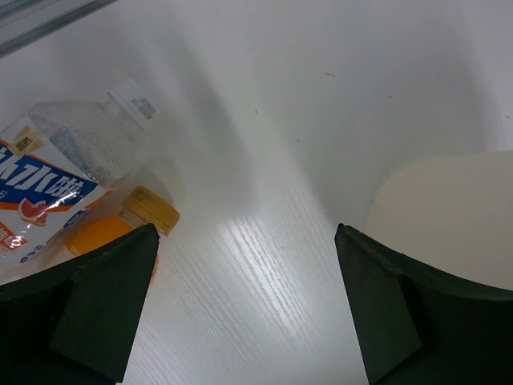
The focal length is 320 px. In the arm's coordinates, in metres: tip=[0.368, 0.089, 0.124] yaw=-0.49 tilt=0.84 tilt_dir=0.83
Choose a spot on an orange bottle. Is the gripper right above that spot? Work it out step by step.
Orange bottle: at (145, 208)
Spot straight below the gripper: (213, 206)
Error right in the picture: about -0.051 m
Error up in the picture: about 0.004 m
Picture right, in the arm's axes = (cos(yaw), sin(yaw)) = (cos(-0.49), sin(-0.49)) = (0.882, -0.471)
Picture up, in the arm's axes = (-sin(yaw), cos(yaw)) = (0.471, 0.882)
Move = error right * picture right + error up * picture up = -0.051 * (0.882, -0.471) + 0.004 * (0.471, 0.882) = (-0.043, 0.028) m
New position = tip + move = (0.368, 0.089) + (-0.043, 0.028) = (0.325, 0.117) m
Length of the move = sqrt((-0.043)^2 + 0.028^2) = 0.051 m
Lined up (within 0.02 m)? 0.051 >= 0.02, so no
